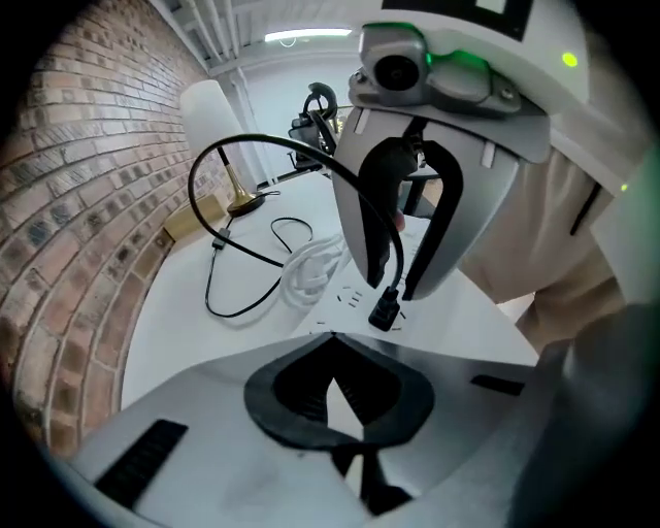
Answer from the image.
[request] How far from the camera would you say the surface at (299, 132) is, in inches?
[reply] It's about 87.3 in away.
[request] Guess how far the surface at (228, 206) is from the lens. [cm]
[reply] Around 43.2 cm.
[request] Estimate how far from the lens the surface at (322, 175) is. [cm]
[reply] 54.4 cm.
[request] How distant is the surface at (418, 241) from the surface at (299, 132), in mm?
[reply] About 3061 mm, straight-line.
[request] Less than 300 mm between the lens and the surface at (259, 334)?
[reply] Yep
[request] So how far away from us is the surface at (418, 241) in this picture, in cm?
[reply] Estimated at 19.1 cm.
